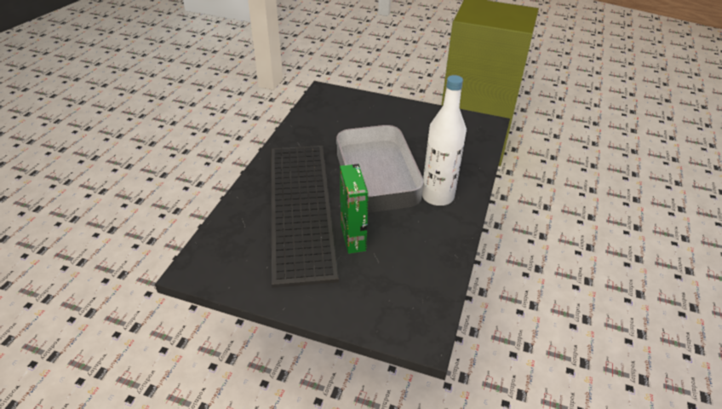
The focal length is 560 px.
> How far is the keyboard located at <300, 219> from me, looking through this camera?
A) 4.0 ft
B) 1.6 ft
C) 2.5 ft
A) 4.0 ft
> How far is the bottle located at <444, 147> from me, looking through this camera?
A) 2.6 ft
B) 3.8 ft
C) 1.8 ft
B) 3.8 ft
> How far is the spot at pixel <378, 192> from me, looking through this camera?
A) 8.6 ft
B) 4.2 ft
B) 4.2 ft
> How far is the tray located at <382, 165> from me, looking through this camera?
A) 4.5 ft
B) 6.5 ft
A) 4.5 ft
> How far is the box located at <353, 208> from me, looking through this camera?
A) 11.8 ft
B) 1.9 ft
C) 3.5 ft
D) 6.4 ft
C) 3.5 ft
